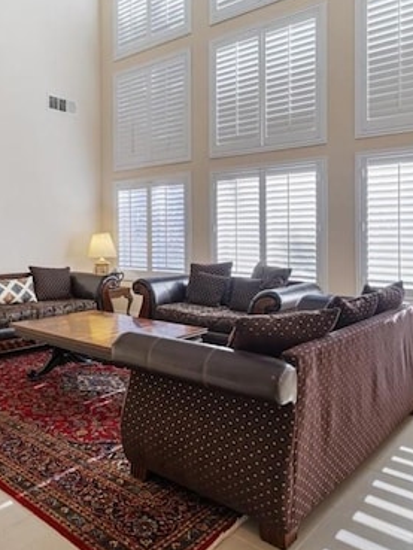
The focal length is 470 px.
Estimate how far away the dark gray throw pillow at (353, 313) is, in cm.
244.1
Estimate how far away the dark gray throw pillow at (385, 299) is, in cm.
284.4
